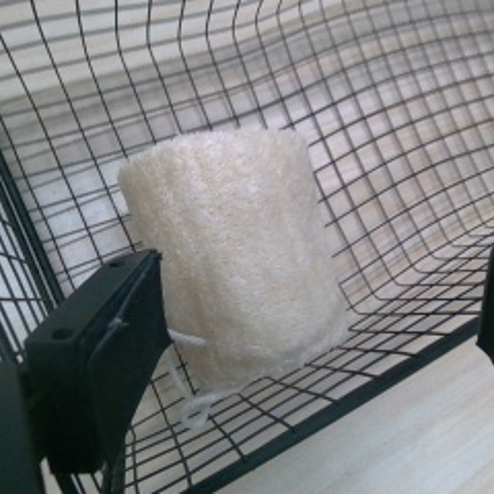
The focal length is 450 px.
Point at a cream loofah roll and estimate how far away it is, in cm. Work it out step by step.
Location: (229, 252)
Opposite edges: (202, 132), (271, 375)
Size in the image = sqrt((271 - 202)^2 + (375 - 132)^2) = 253 px
Actual size ≈ 7.6 cm
Distance = focal length * actual size / size in the image = 450 * 7.6 / 253 = 13.5 cm
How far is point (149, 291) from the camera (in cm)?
8.9
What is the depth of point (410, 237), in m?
0.224
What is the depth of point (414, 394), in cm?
21.5
